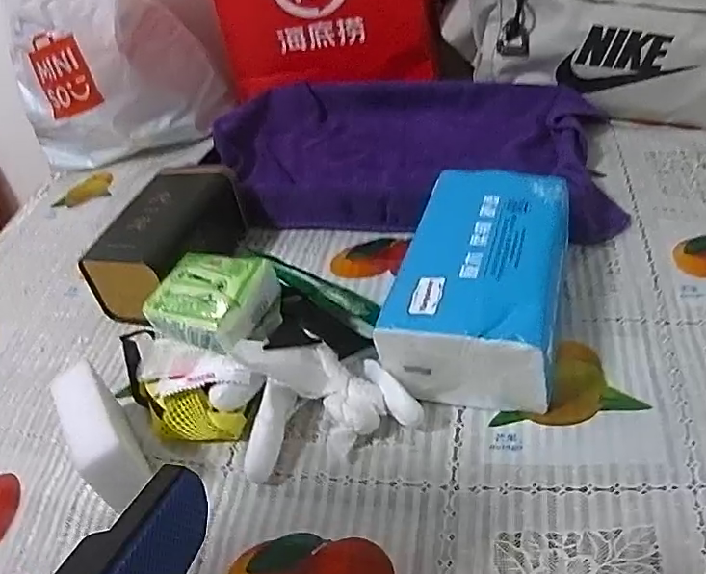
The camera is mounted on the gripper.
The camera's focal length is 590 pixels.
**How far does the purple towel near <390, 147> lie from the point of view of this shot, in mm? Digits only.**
549

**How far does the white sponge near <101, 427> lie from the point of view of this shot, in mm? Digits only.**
288

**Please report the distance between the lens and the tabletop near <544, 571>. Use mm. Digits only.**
236

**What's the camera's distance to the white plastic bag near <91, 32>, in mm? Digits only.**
531

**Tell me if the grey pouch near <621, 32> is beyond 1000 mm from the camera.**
No.

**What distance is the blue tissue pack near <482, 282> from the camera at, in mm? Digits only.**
304

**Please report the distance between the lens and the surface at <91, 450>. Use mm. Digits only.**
277

